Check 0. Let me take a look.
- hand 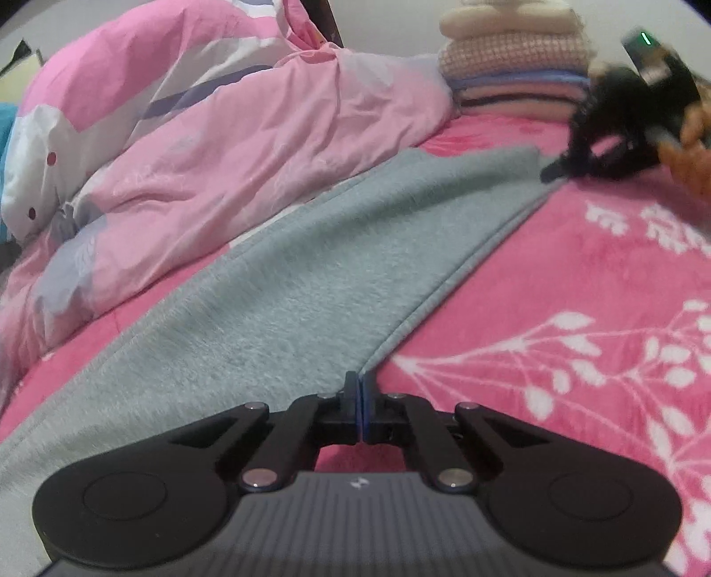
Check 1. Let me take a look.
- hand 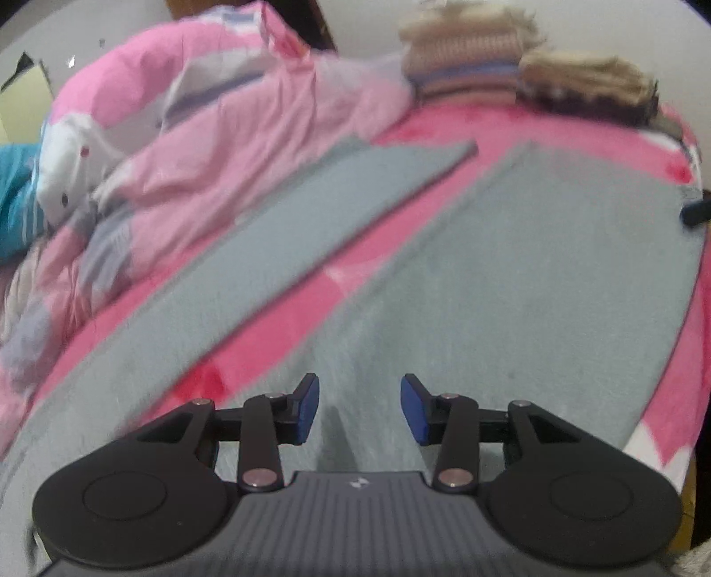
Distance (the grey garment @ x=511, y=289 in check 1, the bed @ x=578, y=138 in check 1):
0.324 m
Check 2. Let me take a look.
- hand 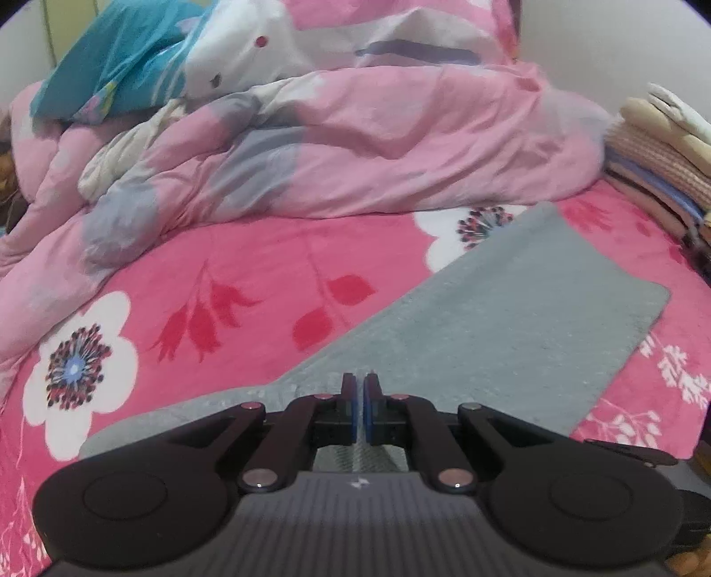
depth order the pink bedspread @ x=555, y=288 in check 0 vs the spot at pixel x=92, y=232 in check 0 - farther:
The spot at pixel x=92, y=232 in check 0
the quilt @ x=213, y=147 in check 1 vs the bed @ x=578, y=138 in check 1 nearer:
The bed
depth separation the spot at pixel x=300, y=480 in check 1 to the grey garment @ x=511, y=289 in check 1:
0.142 m
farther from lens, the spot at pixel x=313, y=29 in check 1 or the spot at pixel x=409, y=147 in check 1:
The spot at pixel x=313, y=29 in check 1
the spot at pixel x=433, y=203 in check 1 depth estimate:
0.317 m
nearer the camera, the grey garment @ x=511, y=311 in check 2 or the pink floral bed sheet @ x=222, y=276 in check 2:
The grey garment
